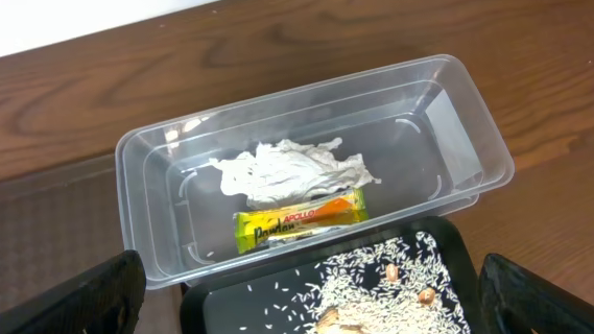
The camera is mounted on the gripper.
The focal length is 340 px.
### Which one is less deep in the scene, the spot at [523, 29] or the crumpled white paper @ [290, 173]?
the crumpled white paper @ [290, 173]

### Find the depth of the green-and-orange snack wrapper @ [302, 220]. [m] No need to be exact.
0.35 metres

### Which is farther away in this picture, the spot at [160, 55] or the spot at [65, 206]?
the spot at [160, 55]

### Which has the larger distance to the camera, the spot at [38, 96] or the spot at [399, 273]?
the spot at [38, 96]

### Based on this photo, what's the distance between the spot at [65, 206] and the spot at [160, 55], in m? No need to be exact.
0.21 metres

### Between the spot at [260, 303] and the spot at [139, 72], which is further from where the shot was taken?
the spot at [139, 72]

